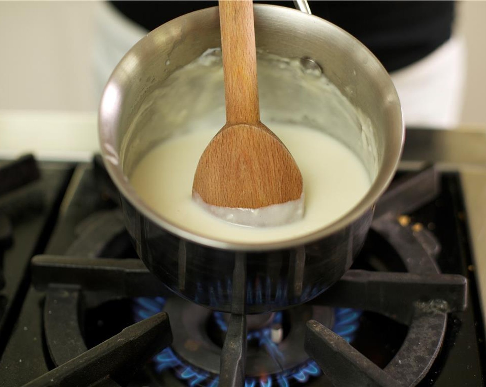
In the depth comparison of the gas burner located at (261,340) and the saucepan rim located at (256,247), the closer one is the saucepan rim.
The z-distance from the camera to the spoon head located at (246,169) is 0.583 m.
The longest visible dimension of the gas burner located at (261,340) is 0.136 m.
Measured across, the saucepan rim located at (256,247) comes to 0.151 m.
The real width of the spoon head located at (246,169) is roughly 0.061 m.
